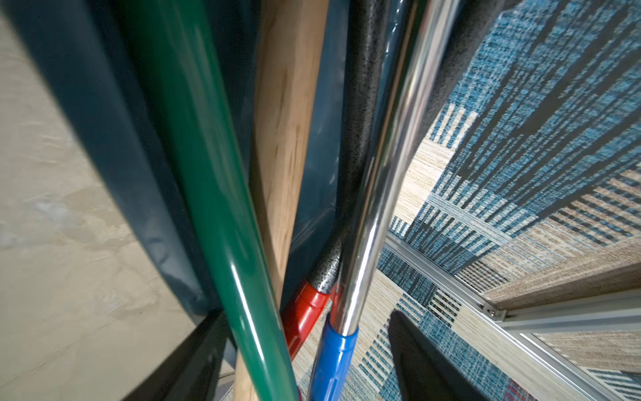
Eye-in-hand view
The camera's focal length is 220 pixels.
Input: So if I just push forward from here, do I pass within 1.4 inches of the red grip? (Y/N)
Output: N
Input: What is the full left/right, up/down, forward/back move of the jaws toward the wooden handle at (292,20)?
Output: Left by 0.3 inches; up by 4.2 inches; forward by 1.8 inches
Input: Give the along-axis distance from the fingertip plane to the red grip.
Output: Approx. 1.9 inches
